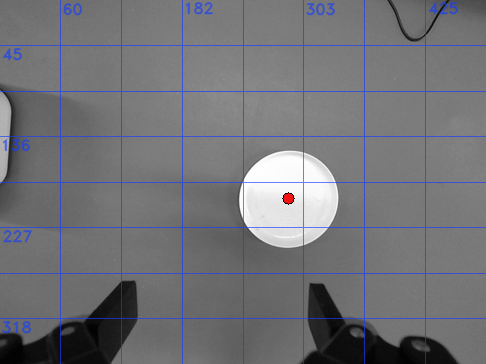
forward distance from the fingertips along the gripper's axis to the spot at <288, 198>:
39.5 centimetres
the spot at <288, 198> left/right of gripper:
Right
